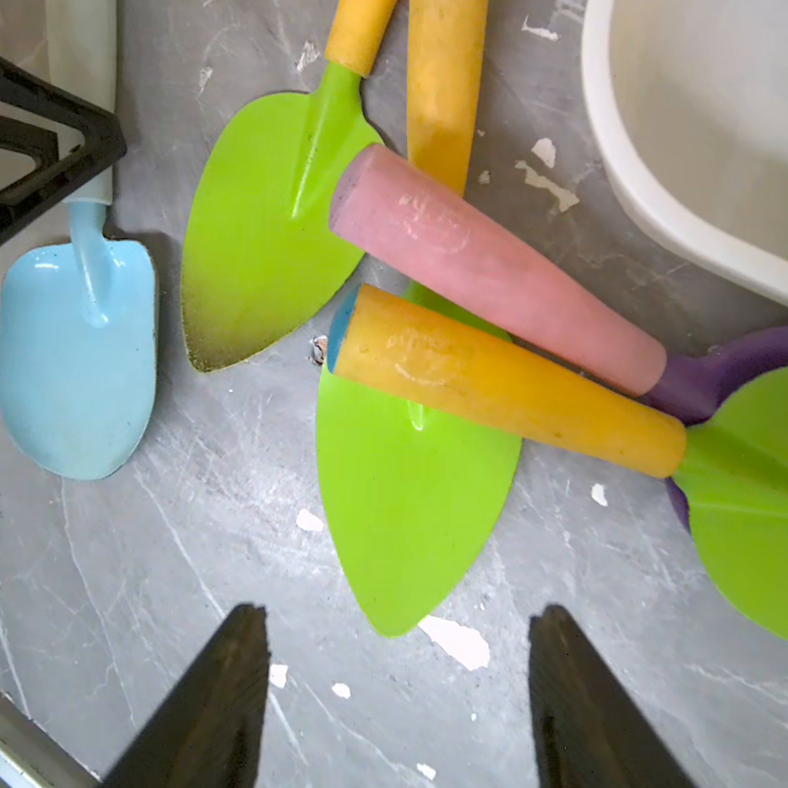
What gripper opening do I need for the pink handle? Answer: Best guess: 2.2 cm.
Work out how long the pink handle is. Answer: close to 10.3 cm
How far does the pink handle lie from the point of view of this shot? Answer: Looks like 14.4 cm.
